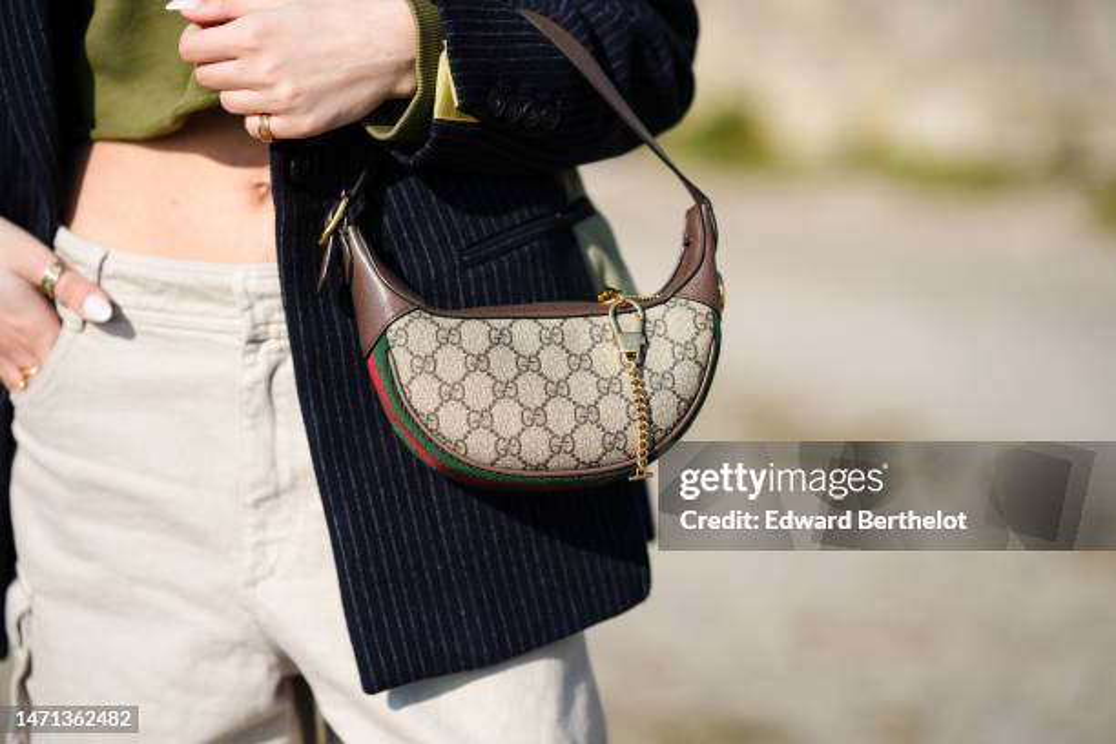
please estimate depth for the gold chain detail located at (633, 369)
Answer in inches. 42.7
Camera-to-gucci handbag located at (544, 354) range (inches)? 42.7
At what distance from the camera does the brown leather shoulder strap located at (608, 92) appear (inches)? 44.1
the depth at the surface at (702, 507) (inches)? 51.0
How far away does the surface at (276, 442) sit from the point where this was shot (inches)? 44.3
The surface at (66, 568) is how far from the camera (inches)? 46.2
What distance separates the surface at (79, 507) from the camera (inches)? 45.8
Estimate the distance that separates the gold chain detail located at (633, 369) and the surface at (702, 507). Answer in inches. 9.3
